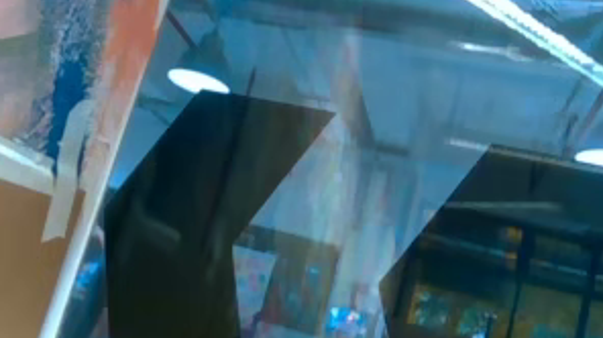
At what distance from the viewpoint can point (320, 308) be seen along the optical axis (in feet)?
2.76

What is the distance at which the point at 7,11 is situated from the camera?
693mm

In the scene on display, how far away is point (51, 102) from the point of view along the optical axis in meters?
0.80

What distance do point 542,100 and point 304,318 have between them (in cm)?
40.8

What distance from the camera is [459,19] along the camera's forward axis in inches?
36.04

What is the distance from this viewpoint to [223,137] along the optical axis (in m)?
0.93

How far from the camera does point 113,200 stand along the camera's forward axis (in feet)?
3.06

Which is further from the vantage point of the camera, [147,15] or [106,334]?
[147,15]

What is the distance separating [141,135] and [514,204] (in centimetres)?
51.5

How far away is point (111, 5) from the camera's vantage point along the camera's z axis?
875mm

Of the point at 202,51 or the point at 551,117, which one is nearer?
the point at 551,117

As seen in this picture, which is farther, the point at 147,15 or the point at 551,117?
the point at 147,15

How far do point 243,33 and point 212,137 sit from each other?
16.2cm

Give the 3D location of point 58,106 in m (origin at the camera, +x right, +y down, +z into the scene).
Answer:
(-0.308, -0.079, 0.810)

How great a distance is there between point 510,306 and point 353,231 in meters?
0.20

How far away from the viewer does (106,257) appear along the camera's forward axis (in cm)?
91.0

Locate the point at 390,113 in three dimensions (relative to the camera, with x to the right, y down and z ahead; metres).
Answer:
(0.115, -0.074, 0.894)

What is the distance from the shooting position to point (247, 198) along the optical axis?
35.36 inches

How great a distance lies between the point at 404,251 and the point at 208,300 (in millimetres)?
262

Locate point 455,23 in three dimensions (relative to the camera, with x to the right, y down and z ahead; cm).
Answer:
(20.4, -19.6, 91.5)

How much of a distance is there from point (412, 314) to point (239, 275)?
0.23m
